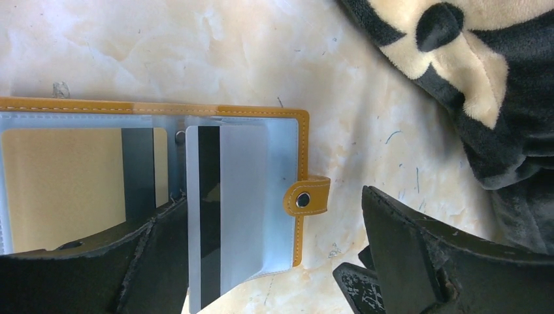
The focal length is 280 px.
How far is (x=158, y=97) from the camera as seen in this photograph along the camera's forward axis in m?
0.136

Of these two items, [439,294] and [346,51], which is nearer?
[439,294]

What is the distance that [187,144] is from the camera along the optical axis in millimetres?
129

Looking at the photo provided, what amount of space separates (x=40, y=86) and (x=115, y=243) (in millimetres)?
84

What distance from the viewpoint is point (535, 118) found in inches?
6.97

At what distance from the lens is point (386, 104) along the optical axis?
0.211 metres

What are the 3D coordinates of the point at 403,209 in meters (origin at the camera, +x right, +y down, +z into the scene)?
(0.048, 0.021, 0.111)

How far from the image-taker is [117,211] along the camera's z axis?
0.405ft

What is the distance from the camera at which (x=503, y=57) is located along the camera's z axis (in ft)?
0.541

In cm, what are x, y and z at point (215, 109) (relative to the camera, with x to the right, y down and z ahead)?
(-3.5, -2.5, 14.9)

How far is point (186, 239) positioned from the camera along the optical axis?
12.4cm

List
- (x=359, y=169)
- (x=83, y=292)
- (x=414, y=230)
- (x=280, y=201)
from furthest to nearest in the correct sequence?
(x=359, y=169), (x=280, y=201), (x=414, y=230), (x=83, y=292)

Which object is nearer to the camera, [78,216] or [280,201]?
[78,216]

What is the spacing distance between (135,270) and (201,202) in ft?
0.184

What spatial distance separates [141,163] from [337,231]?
14.3 centimetres

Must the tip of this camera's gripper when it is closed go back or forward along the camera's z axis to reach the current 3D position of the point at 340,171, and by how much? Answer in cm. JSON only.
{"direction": "forward", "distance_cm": 5.1}

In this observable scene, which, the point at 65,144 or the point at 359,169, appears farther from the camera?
the point at 359,169

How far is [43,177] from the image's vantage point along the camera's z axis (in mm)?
107

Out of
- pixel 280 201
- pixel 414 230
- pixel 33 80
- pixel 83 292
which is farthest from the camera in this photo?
pixel 280 201

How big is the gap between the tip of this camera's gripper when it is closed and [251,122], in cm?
4.3

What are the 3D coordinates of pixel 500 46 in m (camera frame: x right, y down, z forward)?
(0.125, -0.063, 0.160)

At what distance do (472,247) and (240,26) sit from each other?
139 mm

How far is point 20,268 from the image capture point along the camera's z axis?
47mm

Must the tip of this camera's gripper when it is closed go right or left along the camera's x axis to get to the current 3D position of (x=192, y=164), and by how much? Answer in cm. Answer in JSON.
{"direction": "left", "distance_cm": 4.2}

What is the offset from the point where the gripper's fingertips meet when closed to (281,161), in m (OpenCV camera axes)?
(0.000, -0.017, 0.017)

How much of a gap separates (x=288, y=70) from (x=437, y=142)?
0.534 feet

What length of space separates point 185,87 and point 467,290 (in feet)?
0.445
